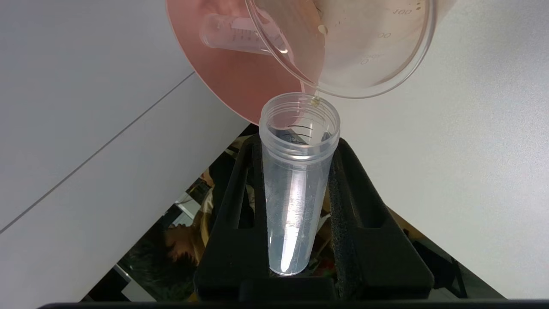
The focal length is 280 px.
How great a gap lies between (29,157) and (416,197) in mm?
446

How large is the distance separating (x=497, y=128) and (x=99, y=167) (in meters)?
0.458

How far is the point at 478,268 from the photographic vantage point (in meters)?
0.363

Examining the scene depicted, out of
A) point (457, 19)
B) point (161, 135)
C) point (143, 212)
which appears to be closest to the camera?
point (457, 19)

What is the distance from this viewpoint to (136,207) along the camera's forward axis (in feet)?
1.790

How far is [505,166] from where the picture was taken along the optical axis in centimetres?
22.9

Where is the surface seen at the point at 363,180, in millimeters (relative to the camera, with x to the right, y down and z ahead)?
(32, 10, 96)

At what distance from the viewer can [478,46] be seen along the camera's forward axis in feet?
0.584

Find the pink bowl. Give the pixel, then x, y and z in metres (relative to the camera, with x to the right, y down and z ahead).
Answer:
[240,81], at (-0.033, -0.077, 0.298)

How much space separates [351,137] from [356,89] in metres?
0.078

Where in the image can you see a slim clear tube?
[296,184]

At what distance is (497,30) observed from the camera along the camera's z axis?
0.541 feet

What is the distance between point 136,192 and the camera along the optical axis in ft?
1.683

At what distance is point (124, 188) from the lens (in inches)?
18.65

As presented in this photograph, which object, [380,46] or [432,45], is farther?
[380,46]

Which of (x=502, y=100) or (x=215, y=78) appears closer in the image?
(x=502, y=100)

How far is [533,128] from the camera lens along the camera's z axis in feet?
0.631

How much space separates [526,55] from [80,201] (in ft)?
1.678

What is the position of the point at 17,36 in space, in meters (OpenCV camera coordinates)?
(-0.201, -0.092, 0.218)
